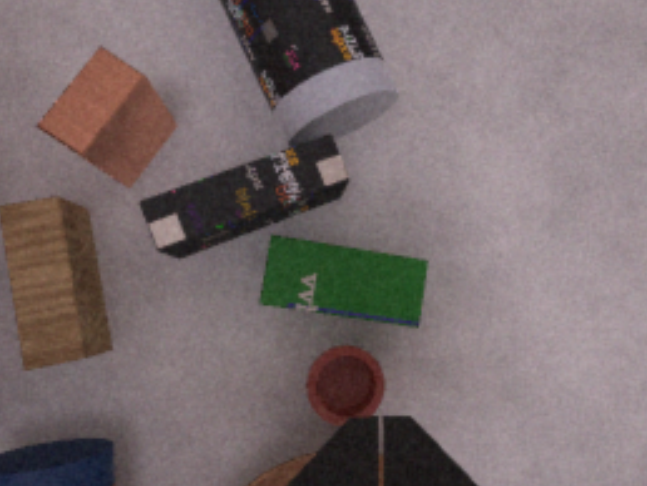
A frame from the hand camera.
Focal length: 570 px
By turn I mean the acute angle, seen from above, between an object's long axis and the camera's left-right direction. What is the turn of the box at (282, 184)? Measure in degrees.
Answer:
22
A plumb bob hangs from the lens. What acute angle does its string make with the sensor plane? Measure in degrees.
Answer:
84
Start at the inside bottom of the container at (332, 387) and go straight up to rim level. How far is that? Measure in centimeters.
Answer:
1.5
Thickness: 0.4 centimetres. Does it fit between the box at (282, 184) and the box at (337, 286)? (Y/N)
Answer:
Y.
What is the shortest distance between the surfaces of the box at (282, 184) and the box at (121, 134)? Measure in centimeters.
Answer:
2.0
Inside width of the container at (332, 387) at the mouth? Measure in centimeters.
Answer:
2.6
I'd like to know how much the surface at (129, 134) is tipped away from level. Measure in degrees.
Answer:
90
